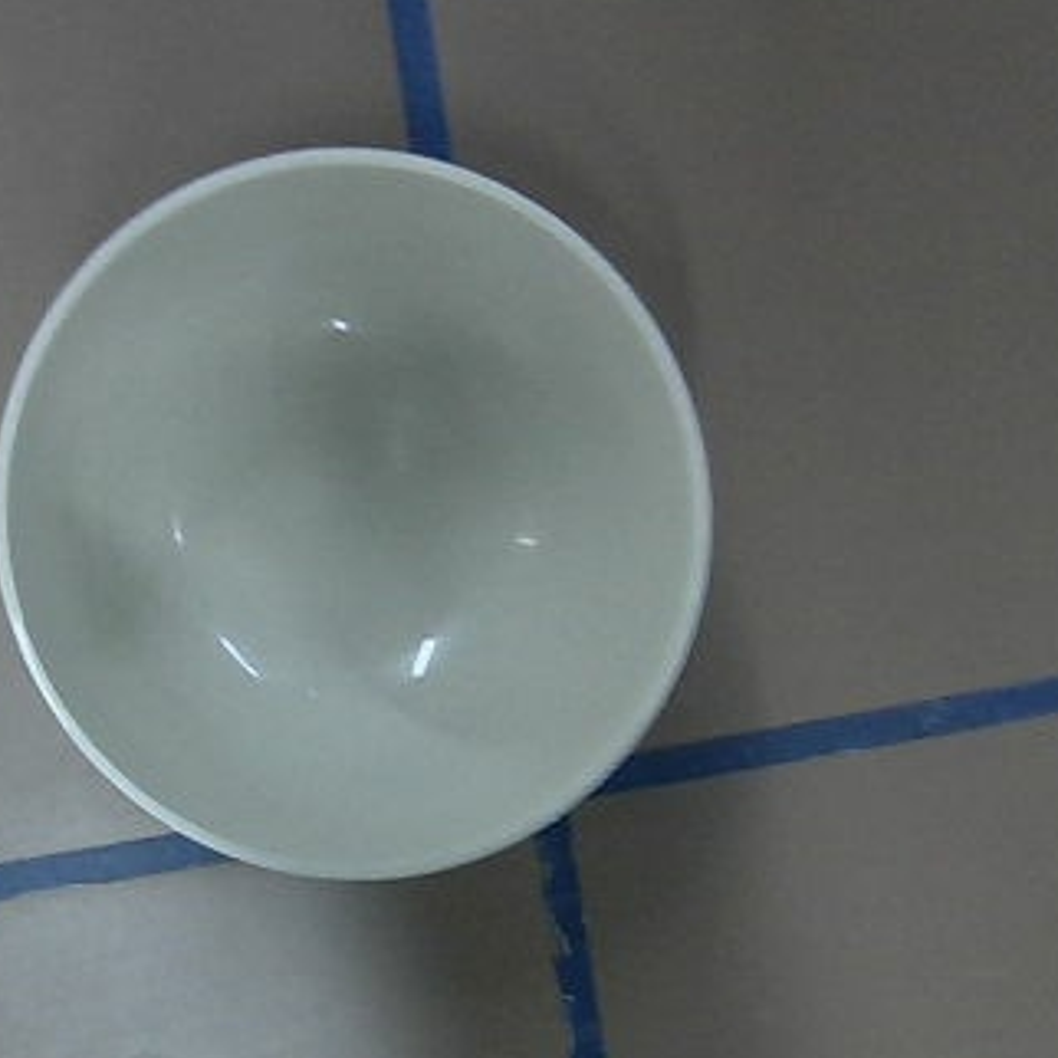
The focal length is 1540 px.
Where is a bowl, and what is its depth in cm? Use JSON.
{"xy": [353, 507], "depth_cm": 39.7}
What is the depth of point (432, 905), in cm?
42.0
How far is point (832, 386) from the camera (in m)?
0.391
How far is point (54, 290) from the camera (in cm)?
38.1
